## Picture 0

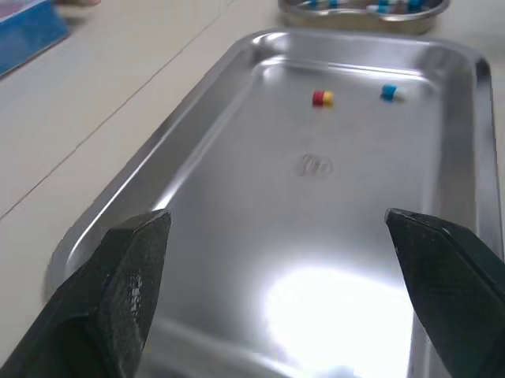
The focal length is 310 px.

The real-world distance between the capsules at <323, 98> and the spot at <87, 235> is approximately 7.9 inches.
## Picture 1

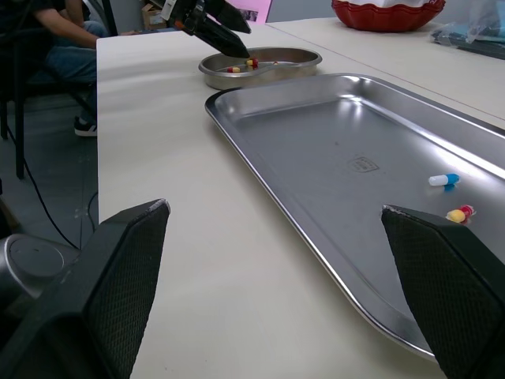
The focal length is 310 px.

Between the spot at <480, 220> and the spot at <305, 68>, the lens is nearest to the spot at <480, 220>.
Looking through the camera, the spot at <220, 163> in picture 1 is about 10.2 inches away.
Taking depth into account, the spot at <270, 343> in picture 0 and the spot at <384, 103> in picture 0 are 8.0 inches apart.
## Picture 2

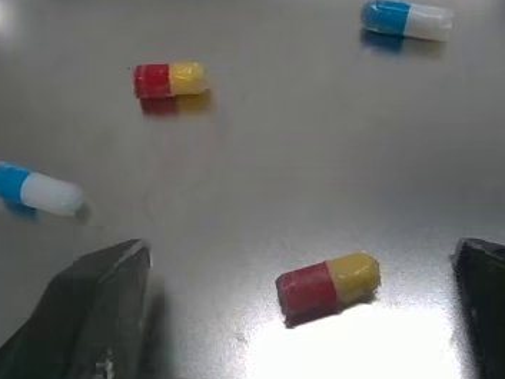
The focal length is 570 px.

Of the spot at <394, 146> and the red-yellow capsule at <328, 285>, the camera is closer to the red-yellow capsule at <328, 285>.
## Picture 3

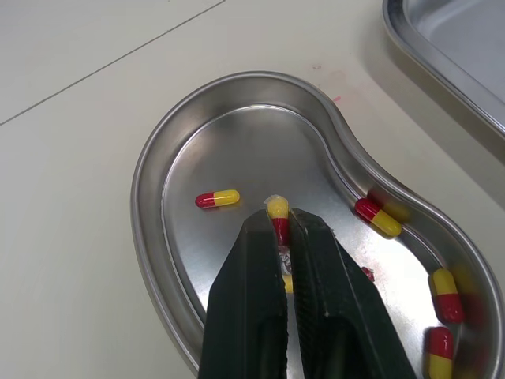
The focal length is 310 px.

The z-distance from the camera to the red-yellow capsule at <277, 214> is 4.3 inches.
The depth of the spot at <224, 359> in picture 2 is 4.0 inches.
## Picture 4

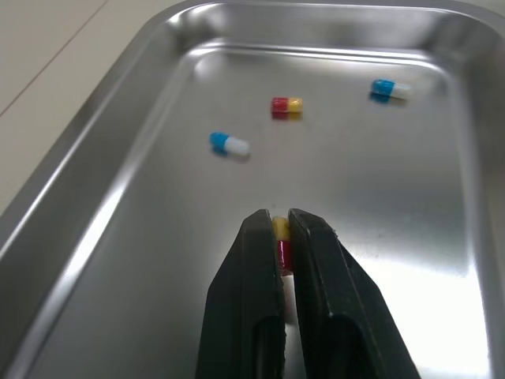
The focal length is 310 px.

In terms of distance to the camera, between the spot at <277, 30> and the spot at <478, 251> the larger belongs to the spot at <277, 30>.
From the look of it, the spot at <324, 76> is 7.4 inches from the camera.
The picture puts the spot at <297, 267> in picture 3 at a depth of 3.2 inches.
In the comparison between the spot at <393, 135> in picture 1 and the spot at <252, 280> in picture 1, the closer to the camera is the spot at <252, 280> in picture 1.
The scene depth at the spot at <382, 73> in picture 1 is 17.6 inches.
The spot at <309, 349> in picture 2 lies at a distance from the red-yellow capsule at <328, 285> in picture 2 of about 0.5 inches.
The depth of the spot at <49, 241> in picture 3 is 6.9 inches.
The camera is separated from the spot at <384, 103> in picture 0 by 10.0 inches.
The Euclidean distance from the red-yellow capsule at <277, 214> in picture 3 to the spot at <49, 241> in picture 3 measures 5.7 inches.
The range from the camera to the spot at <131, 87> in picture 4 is 6.9 inches.
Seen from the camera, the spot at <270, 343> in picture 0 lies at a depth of 5.9 inches.
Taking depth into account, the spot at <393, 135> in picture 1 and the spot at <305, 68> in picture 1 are 6.7 inches apart.
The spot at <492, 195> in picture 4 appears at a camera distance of 4.8 inches.
